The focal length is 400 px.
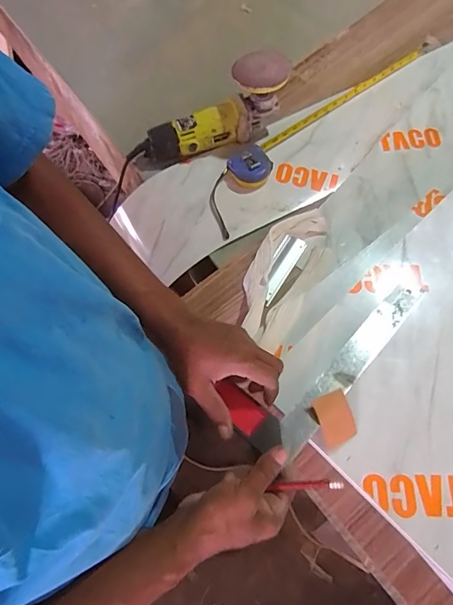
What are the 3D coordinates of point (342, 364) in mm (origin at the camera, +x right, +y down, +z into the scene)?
(144, 78, 495)

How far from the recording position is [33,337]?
249 mm

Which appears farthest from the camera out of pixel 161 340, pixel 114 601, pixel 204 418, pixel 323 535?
pixel 204 418

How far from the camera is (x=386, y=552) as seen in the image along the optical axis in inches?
18.88

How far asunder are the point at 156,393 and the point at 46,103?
0.275 meters

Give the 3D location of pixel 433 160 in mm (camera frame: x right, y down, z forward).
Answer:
(369, -250, 725)

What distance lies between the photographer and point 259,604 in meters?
1.139

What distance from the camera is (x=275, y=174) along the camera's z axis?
0.719 metres

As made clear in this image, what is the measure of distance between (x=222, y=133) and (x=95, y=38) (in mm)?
443

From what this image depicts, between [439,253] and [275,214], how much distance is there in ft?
0.856

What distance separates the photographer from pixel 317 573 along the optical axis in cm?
115.3

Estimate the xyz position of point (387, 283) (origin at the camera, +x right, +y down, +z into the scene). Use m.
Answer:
(0.220, -0.023, 0.546)

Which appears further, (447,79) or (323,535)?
(323,535)

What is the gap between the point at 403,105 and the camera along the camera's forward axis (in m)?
0.794

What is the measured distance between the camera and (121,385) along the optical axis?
33.4 cm

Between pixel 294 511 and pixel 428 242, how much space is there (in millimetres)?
945

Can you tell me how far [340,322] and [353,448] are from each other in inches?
6.36

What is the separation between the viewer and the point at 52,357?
0.264 meters

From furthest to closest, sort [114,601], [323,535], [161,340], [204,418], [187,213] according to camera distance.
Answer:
[204,418]
[323,535]
[187,213]
[161,340]
[114,601]

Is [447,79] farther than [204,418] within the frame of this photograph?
No

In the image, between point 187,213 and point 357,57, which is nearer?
point 187,213

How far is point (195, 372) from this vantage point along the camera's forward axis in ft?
1.431

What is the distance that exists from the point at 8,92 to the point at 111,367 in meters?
0.225
